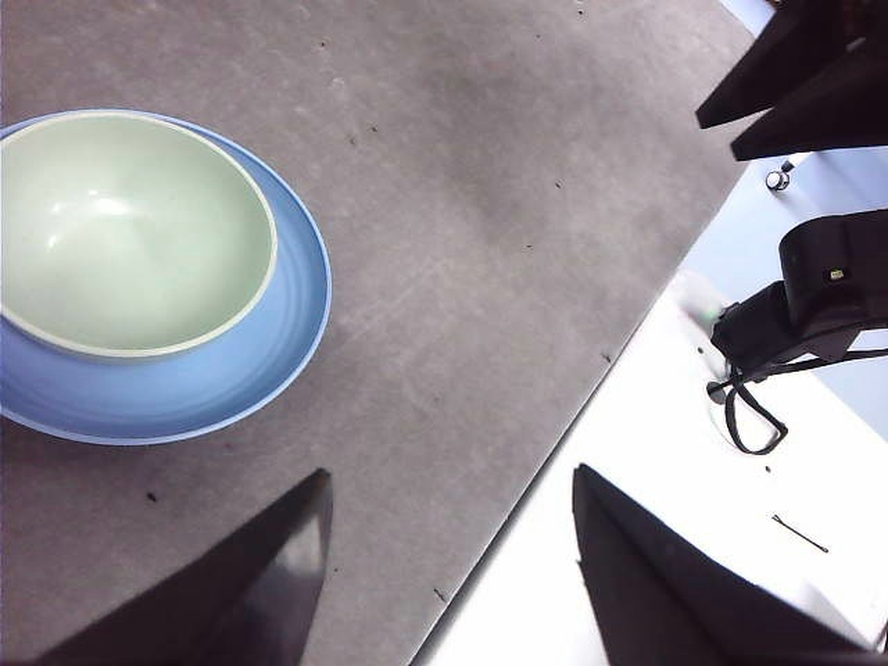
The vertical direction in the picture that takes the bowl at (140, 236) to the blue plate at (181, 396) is down.
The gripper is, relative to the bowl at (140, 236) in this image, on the right.
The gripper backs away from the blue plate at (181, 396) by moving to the right.
